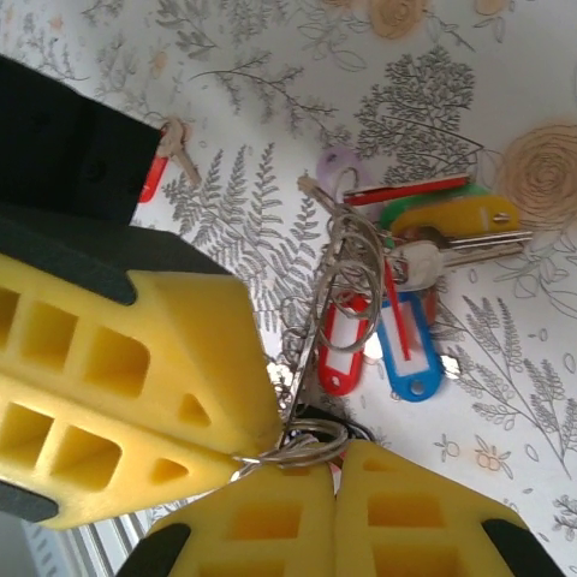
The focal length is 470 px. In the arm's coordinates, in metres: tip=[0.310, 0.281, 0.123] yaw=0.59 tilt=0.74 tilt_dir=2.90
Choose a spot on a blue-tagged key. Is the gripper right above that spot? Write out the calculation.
Blue-tagged key: pixel (416, 378)
Where the gripper would land: (477, 394)
Offset right in the image ≈ -0.024 m
Offset up in the image ≈ 0.006 m
Image right, in the arm's axes = (cos(yaw), sin(yaw)) = (cos(0.59), sin(0.59)) = (0.831, 0.556)
Image up, in the arm's axes = (-sin(yaw), cos(yaw)) = (-0.556, 0.831)
Move = offset right × image right + offset up × image up = -0.024 × (0.831, 0.556) + 0.006 × (-0.556, 0.831) = (-0.023, -0.008) m
Target = tip + move = (0.310, 0.281) + (-0.023, -0.008) = (0.287, 0.273) m
Length of the move = √((-0.023)² + (-0.008)²) = 0.024 m
Lined up (within 0.02 m)? 0.024 ≥ 0.02, so no
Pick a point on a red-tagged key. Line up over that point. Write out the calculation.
Red-tagged key: pixel (339, 369)
Where the gripper would land: (477, 394)
Offset right in the image ≈ -0.063 m
Offset up in the image ≈ 0.008 m
Image right, in the arm's axes = (cos(yaw), sin(yaw)) = (cos(0.59), sin(0.59)) = (0.831, 0.556)
Image up, in the arm's axes = (-sin(yaw), cos(yaw)) = (-0.556, 0.831)
Move = offset right × image right + offset up × image up = -0.063 × (0.831, 0.556) + 0.008 × (-0.556, 0.831) = (-0.057, -0.028) m
Target = tip + move = (0.310, 0.281) + (-0.057, -0.028) = (0.253, 0.253) m
Length of the move = √((-0.057)² + (-0.028)²) = 0.064 m
Lined up already (within 0.02 m)? 0.064 ≥ 0.02, so no
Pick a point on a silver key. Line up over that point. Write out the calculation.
Silver key: pixel (171, 147)
Where the gripper would land: (477, 394)
Offset right in the image ≈ -0.179 m
Offset up in the image ≈ 0.140 m
Image right, in the arm's axes = (cos(yaw), sin(yaw)) = (cos(0.59), sin(0.59)) = (0.831, 0.556)
Image up, in the arm's axes = (-sin(yaw), cos(yaw)) = (-0.556, 0.831)
Move = offset right × image right + offset up × image up = -0.179 × (0.831, 0.556) + 0.140 × (-0.556, 0.831) = (-0.227, 0.017) m
Target = tip + move = (0.310, 0.281) + (-0.227, 0.017) = (0.083, 0.298) m
Length of the move = √((-0.227)² + 0.017²) = 0.228 m
Lined up already (within 0.02 m)? 0.228 ≥ 0.02, so no
